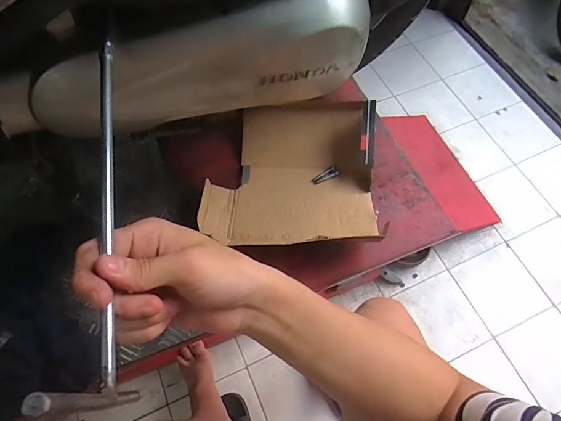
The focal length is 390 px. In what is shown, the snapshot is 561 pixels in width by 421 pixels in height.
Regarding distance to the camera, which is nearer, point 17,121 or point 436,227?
point 17,121

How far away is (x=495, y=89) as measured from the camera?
4.350 feet

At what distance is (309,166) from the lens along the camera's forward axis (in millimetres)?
630

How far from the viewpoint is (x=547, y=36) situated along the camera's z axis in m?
1.477

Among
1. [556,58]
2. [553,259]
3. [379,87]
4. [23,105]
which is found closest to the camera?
[23,105]

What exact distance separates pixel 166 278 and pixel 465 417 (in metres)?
0.272

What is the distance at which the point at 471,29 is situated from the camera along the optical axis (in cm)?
148.9

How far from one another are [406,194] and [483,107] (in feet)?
2.937

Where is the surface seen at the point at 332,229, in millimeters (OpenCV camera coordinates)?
(75, 28, 562)

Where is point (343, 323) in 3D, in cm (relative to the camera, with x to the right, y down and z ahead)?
(5.4, 9.6, 32.7)

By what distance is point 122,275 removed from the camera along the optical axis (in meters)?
0.219

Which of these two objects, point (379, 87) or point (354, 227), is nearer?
point (354, 227)

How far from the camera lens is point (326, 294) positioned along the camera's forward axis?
935mm

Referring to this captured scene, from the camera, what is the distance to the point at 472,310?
977 millimetres

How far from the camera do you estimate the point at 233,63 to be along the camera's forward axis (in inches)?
14.21

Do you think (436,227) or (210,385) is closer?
(436,227)

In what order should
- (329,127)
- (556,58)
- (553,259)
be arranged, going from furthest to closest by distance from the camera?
(556,58), (553,259), (329,127)

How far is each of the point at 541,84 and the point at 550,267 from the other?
31.84 inches

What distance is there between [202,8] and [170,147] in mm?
353

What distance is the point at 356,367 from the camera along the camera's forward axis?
1.059 ft

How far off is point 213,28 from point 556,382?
105.9 cm

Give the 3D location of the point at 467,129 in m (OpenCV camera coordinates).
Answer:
(0.617, -0.269, 1.274)

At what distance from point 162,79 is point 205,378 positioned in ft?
2.264
